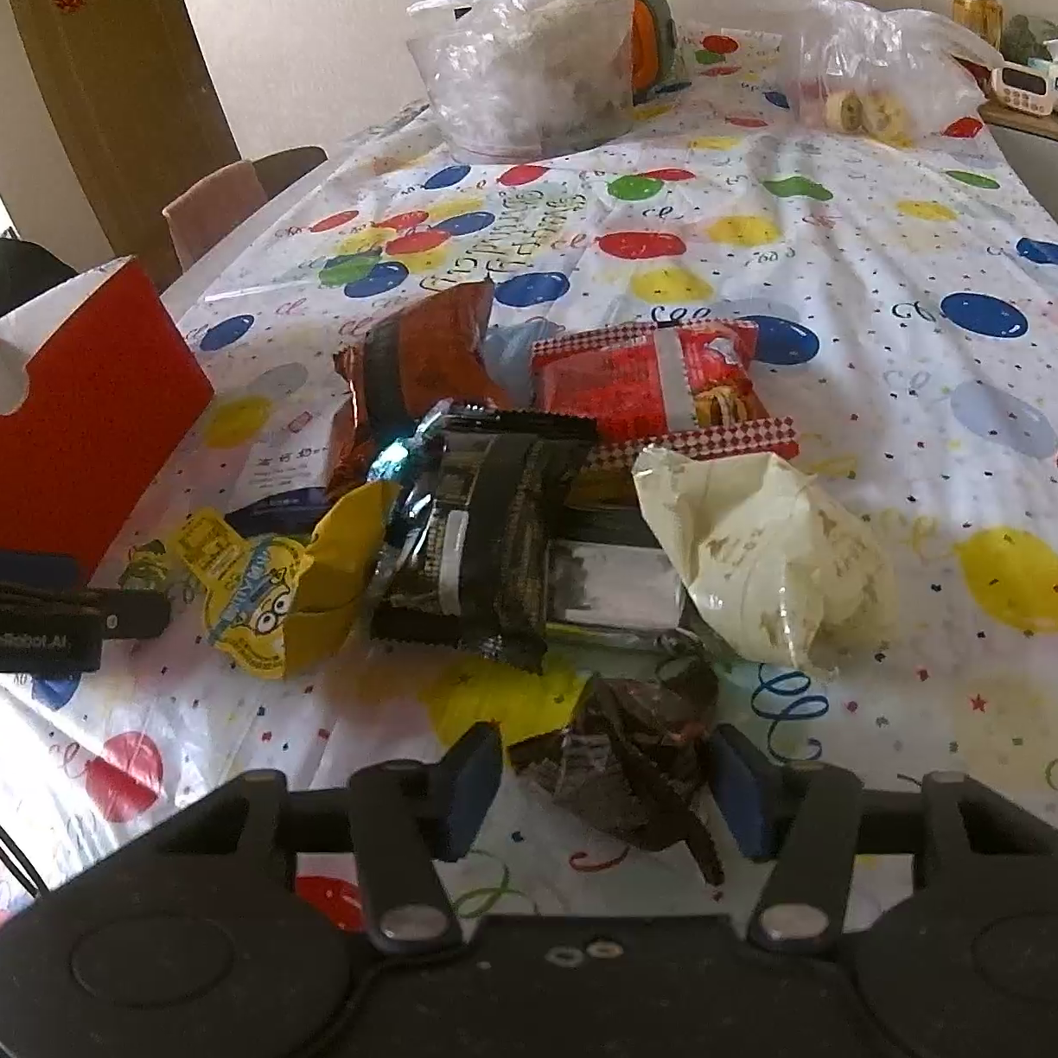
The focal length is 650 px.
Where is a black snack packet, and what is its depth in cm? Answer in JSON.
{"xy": [479, 516], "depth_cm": 16.2}
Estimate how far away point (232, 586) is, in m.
0.211
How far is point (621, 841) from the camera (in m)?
0.151
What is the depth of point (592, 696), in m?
0.136
